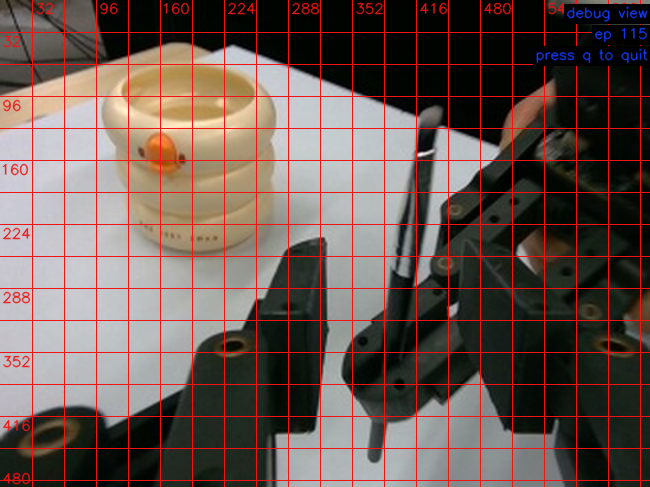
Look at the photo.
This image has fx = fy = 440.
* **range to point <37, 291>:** 11 in.
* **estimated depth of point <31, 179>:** 14 in.
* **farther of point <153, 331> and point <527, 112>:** Point <153, 331>.
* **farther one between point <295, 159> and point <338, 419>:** Point <295, 159>.
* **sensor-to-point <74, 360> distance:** 10 in.
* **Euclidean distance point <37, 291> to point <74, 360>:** 2 in.
